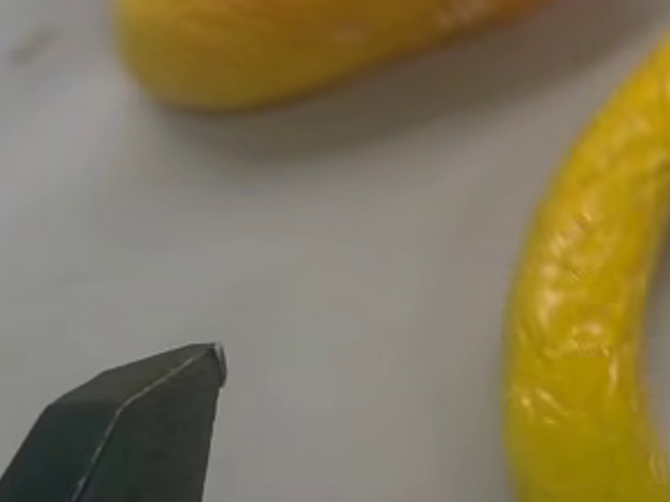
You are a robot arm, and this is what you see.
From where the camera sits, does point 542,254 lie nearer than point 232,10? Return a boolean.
True
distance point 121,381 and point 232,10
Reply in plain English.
approx 96 mm
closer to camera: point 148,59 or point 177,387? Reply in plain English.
Looks like point 177,387.
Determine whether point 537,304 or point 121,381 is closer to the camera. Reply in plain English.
Point 121,381.
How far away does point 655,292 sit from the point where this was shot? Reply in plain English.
I'd estimate 150 mm.
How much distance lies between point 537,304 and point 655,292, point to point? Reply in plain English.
My estimate is 31 mm.
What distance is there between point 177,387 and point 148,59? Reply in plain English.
About 101 mm, straight-line.
